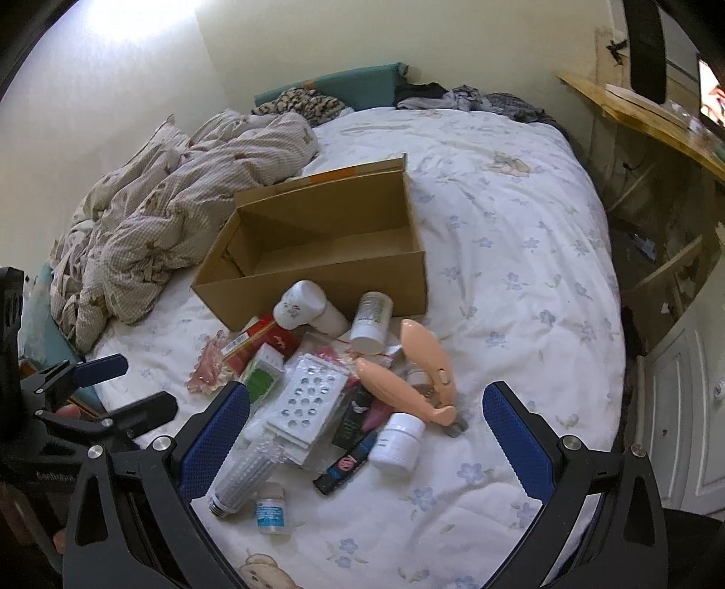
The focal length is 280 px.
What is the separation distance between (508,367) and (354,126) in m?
0.978

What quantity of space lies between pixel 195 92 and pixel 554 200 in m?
1.983

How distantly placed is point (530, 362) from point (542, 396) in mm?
40

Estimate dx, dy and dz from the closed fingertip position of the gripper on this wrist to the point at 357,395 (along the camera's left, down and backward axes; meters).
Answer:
(0.007, 0.051, -0.121)

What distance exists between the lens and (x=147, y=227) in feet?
1.355

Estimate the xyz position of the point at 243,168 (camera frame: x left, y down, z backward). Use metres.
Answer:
(0.257, -0.283, -0.506)

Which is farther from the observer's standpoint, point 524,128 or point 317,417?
point 524,128

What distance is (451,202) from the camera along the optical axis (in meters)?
0.442

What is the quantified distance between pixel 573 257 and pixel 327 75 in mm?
1336

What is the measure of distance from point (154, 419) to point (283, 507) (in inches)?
6.15

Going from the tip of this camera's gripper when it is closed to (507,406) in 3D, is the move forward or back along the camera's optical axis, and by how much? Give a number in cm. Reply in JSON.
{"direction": "back", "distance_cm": 4.3}

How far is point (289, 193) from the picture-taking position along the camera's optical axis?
15.75 inches

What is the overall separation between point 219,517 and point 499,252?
1.556 feet

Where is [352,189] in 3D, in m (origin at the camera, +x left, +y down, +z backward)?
(0.018, -0.168, -0.393)

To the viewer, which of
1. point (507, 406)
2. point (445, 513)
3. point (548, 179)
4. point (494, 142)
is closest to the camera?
point (507, 406)

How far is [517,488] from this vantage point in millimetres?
176

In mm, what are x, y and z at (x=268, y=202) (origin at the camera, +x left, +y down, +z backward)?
(154, -159, -411)

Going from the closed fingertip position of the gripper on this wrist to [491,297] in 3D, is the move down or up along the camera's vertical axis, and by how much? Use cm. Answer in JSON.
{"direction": "up", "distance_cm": 4.1}

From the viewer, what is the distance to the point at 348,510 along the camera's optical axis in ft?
0.647

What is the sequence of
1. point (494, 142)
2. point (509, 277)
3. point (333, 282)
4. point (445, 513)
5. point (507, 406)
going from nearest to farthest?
1. point (507, 406)
2. point (445, 513)
3. point (333, 282)
4. point (509, 277)
5. point (494, 142)

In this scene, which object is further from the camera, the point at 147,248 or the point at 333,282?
the point at 147,248

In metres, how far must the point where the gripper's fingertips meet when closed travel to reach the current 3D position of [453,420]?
0.146

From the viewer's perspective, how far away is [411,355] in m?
0.242

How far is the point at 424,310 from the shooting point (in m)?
0.326

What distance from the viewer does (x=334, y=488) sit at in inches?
8.29

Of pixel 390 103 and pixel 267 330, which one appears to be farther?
pixel 390 103

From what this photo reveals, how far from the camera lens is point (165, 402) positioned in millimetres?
121
